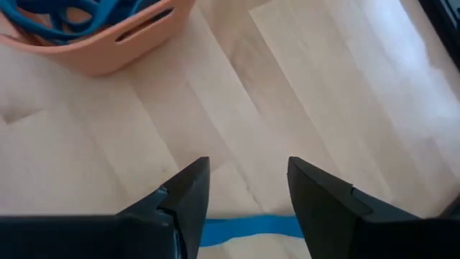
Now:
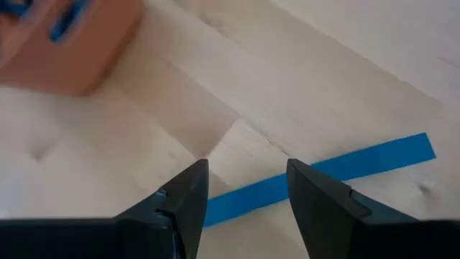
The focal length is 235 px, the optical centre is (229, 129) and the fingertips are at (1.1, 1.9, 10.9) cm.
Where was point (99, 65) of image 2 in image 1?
[129, 61]
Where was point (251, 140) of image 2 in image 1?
[233, 180]
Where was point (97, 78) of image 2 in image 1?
[118, 68]
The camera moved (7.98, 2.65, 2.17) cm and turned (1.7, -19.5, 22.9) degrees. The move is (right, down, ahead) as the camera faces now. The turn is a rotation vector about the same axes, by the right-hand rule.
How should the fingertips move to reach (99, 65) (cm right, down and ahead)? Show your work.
Match in image 1: (129, 61)
Lens distortion: small
With the camera's turn undone = (129, 61) rotated by (-1.7, 19.5, -22.9) degrees = (198, 99)
Shift in x = 198 - 99 = 99 px
Pixels from centre = 198 - 229 = -31 px
Depth = (focal length * move right - pixels from centre * move ahead) / shift = (235 * 7.98 - (-31) * 2.17) / 99 = (1875.3 - (-67.27)) / 99 = 1942.57 / 99 = 19.6 cm
Right of the camera ~ -10.9 cm
Down from the camera ~ -5.5 cm
From the fingertips = (right, down, depth) - fingertips = (-10.9, -5.5, 19.6) - (1.1, 1.9, 10.9) = (-12.0, -7.4, 8.7) cm
Would closing now pinch that exact spot? no
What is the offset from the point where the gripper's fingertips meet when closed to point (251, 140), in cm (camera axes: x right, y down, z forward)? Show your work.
Match in image 1: (233, 180)
Lens distortion: small
With the camera's turn undone = (233, 180) rotated by (-1.7, 19.5, -22.9) degrees = (338, 169)
Shift in x = 338 - 251 = 87 px
Pixels from centre = 338 - 229 = 109 px
Depth = (focal length * move right - pixels from centre * move ahead) / shift = (235 * 7.98 - 109 * 2.17) / 87 = (1875.3 - 236.53) / 87 = 1638.77 / 87 = 18.8 cm
Right of the camera = (x - centre x) * depth / focal length = (251 - 229) * 18.8 / 235 = 1.8 cm
Down from the camera = (y - centre y) * depth / focal length = (140 - 129) * 18.8 / 235 = 0.9 cm
From the fingertips = (right, down, depth) - fingertips = (1.8, 0.9, 18.8) - (1.1, 1.9, 10.9) = (0.7, -1.0, 7.9) cm
Would closing now pinch that exact spot? no
